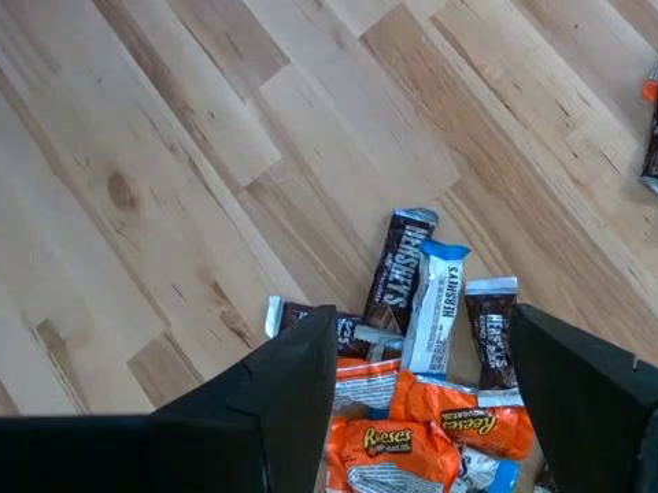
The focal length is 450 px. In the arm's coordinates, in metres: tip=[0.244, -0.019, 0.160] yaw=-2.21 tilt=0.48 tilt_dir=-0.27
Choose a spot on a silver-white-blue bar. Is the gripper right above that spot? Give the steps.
Silver-white-blue bar: at (433, 308)
Spot straight below the gripper: (455, 302)
Offset right in the picture: about -0.013 m
Offset up in the picture: about -0.003 m
Picture right, in the arm's axes = (cos(yaw), sin(yaw)) = (cos(-2.21), sin(-2.21)) = (-0.597, -0.803)
Picture up, in the arm's axes = (-sin(yaw), cos(yaw)) = (0.803, -0.597)
Move = offset right * picture right + offset up * picture up = -0.013 * (-0.597, -0.803) + (-0.003) * (0.803, -0.597) = (0.005, 0.012) m
New position = tip + move = (0.244, -0.019) + (0.005, 0.012) = (0.249, -0.007) m
Length of the move = sqrt(0.005^2 + 0.012^2) = 0.013 m
Lined up (within 0.02 m)? 0.013 < 0.02, so yes
